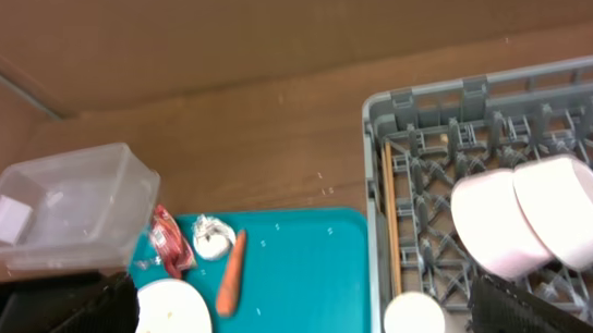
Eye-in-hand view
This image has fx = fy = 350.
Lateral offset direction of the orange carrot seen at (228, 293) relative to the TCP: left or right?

left

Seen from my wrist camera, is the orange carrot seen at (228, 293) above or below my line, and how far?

down by 0.303 m

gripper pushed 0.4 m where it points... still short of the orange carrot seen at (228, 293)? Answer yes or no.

no

